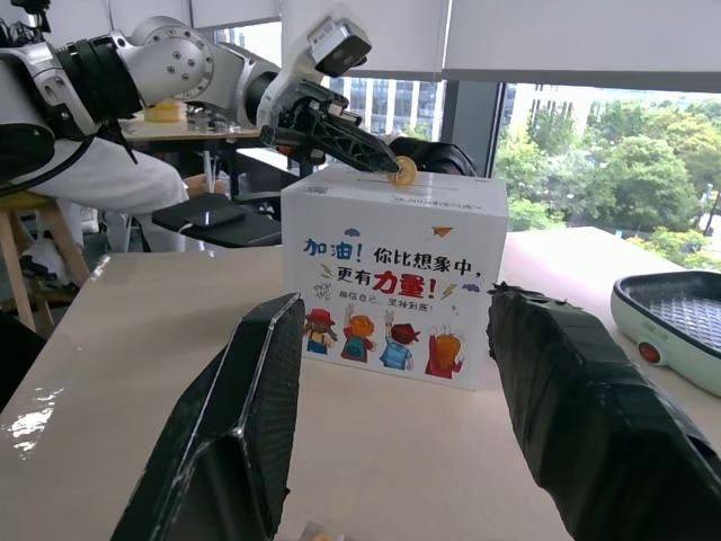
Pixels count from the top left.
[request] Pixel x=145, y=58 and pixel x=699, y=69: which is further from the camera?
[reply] pixel x=699, y=69
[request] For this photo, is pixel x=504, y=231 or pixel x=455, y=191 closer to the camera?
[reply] pixel x=504, y=231
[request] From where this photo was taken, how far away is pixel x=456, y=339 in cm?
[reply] 32.9
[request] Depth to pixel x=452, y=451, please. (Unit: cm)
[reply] 29.6
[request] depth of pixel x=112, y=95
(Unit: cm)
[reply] 32.5
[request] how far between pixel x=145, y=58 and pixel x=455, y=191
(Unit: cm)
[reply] 25.0
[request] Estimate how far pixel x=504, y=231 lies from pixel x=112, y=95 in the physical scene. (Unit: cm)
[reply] 29.6
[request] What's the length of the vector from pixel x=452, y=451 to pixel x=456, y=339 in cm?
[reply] 7.7
